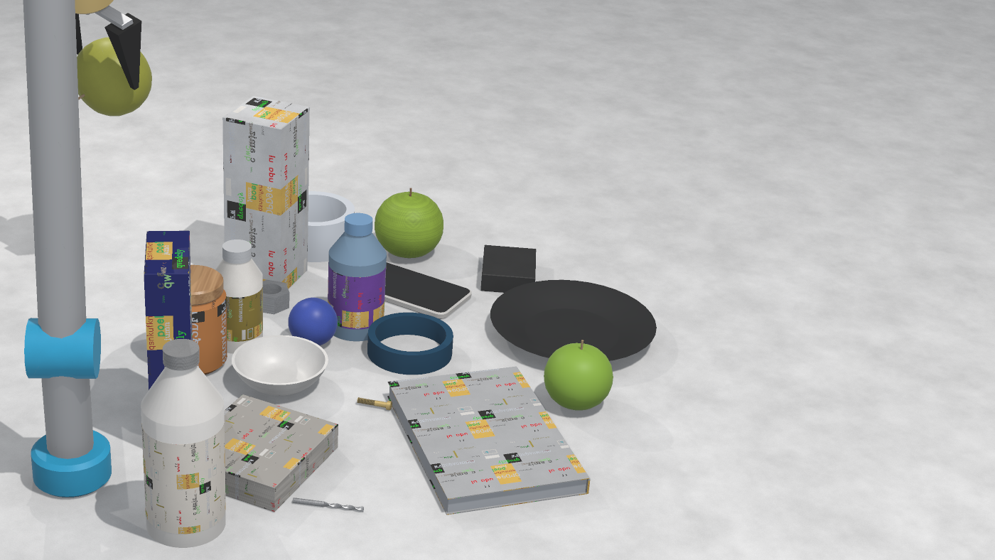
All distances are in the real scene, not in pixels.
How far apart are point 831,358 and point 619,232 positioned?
14.16 inches

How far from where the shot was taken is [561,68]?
97.22 inches

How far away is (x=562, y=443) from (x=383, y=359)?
0.23m

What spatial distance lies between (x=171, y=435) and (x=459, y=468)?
0.29 meters

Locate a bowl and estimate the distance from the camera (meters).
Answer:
(279, 364), 1.604 meters

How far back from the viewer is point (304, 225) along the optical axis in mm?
1765

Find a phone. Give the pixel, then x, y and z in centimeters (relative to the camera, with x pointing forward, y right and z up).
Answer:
[423, 292], at (175.9, -8.5, -1.4)

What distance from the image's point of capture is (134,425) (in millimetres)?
1497

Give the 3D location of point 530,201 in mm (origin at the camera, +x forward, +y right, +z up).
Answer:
(2016, 43, 103)

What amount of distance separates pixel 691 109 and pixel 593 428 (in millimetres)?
920

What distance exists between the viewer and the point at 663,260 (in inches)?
74.48

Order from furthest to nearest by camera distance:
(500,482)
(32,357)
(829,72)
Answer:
1. (829,72)
2. (500,482)
3. (32,357)

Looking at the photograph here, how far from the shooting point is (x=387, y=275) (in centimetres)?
178.9

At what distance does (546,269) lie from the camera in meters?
1.85

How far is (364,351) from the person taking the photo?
64.97 inches

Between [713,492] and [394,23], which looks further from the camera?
[394,23]

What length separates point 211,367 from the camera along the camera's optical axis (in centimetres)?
158.0

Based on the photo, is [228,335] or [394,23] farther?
[394,23]

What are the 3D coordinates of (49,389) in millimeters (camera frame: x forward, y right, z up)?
(1350, -394, -96)
